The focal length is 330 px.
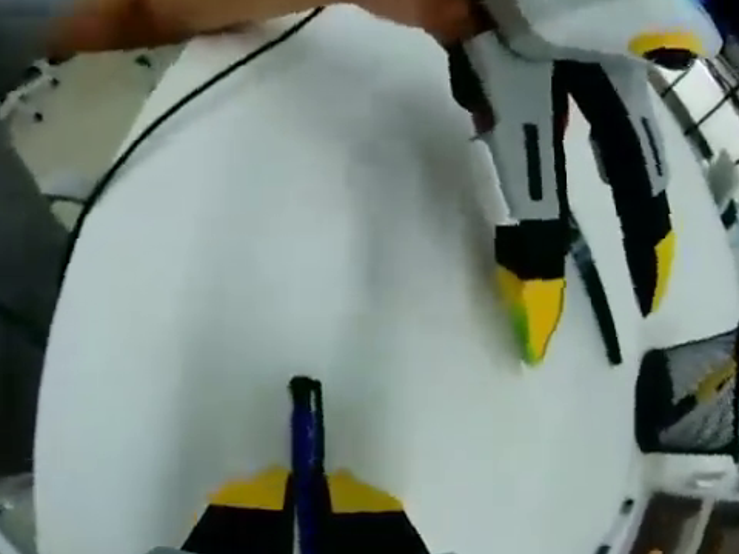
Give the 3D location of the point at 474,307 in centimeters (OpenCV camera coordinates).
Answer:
(5.0, 1.3, 15.0)

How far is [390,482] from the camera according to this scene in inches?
4.51

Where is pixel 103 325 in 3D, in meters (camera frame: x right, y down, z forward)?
(-0.114, 0.017, 0.106)

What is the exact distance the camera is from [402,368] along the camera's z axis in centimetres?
13.1

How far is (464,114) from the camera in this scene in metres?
0.199

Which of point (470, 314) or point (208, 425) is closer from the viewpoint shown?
point (208, 425)

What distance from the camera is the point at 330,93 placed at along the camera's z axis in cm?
17.8

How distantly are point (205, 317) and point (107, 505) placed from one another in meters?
0.100

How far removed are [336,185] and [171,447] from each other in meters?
0.138

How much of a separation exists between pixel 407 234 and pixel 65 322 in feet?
0.551

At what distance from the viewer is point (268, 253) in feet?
0.440

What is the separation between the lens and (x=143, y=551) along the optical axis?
0.076m

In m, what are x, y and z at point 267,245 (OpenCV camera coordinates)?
(-0.043, -0.014, 0.135)

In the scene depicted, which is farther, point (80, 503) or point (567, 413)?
point (567, 413)

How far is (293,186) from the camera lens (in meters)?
0.148

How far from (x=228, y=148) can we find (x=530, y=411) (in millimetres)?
202

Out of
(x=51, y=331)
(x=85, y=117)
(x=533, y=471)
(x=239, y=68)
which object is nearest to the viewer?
(x=51, y=331)

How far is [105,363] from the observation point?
0.101 meters

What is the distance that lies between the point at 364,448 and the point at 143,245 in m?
0.131

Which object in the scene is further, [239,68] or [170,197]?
[239,68]

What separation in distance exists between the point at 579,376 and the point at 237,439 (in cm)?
18.2

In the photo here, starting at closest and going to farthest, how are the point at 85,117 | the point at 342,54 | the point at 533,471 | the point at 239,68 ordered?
the point at 533,471 < the point at 239,68 < the point at 342,54 < the point at 85,117

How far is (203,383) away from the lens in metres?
0.110
